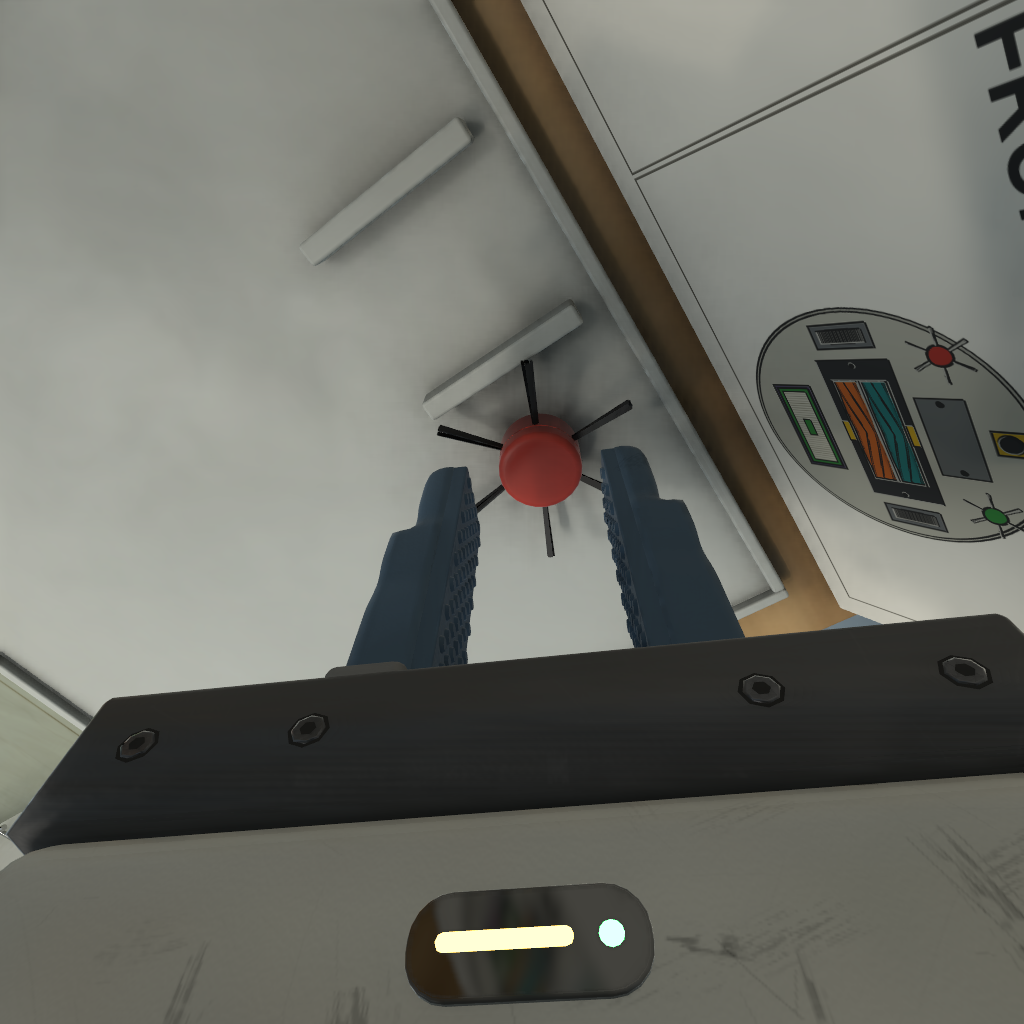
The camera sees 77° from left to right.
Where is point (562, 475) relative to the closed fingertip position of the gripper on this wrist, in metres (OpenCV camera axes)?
(0.008, -0.005, 0.018)

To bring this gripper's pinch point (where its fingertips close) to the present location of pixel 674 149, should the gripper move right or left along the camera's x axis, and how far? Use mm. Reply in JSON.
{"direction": "right", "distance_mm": 28}

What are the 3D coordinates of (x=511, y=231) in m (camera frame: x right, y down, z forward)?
(0.000, -0.072, 0.164)

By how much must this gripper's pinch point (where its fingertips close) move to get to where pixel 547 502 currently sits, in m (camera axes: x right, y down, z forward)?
(0.004, 0.003, 0.022)

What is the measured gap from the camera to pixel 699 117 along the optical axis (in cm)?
12.7

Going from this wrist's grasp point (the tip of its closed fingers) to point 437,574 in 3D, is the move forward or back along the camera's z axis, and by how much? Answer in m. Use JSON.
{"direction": "back", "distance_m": 0.044}

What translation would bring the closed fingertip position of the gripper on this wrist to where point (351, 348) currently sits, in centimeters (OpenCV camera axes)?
(-5.2, -4.1, 1.7)

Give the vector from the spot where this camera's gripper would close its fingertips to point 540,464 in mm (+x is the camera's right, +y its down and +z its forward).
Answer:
(1, -8, 16)

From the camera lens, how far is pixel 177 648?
0.238 meters

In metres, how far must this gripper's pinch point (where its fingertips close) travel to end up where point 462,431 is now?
0.033

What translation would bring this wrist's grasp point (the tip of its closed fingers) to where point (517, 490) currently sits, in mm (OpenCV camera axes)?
(-5, -1, 20)

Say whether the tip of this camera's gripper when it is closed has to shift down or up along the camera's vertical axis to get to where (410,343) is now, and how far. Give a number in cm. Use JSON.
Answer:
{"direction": "up", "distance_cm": 4.2}

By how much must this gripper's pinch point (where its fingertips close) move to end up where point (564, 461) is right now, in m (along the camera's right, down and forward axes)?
(0.008, -0.009, 0.015)

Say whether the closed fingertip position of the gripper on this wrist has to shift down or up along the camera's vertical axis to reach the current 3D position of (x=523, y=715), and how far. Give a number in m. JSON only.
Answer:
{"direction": "down", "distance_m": 0.028}

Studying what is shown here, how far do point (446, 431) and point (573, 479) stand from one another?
0.126 feet

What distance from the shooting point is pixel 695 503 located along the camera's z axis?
0.203 m

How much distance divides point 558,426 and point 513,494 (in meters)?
0.023

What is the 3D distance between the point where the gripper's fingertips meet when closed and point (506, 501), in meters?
0.041

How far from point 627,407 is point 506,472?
38 mm

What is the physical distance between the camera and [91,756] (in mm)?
74
